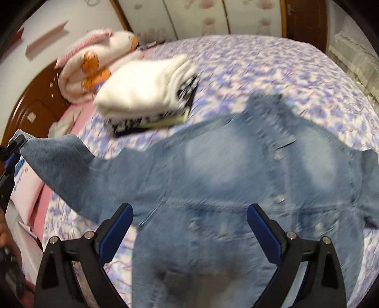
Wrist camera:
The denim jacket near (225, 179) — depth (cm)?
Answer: 28.7
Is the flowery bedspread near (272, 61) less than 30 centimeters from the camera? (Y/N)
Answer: N.
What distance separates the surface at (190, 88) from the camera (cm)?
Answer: 43.8
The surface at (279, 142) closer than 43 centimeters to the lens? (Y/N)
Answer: Y.
